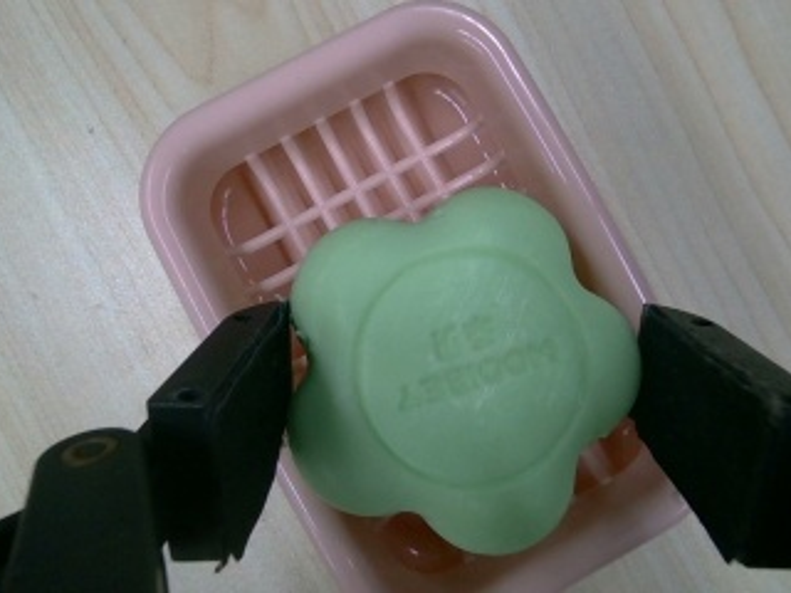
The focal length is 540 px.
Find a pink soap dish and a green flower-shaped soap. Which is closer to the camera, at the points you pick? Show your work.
Pink soap dish: pixel (401, 117), depth ≈ 11.9 cm
Green flower-shaped soap: pixel (473, 359), depth ≈ 7.2 cm
Compare the depths: 7.2 < 11.9
Answer: green flower-shaped soap
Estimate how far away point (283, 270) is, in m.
0.12
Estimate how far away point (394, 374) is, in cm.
7.3
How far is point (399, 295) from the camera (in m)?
0.07
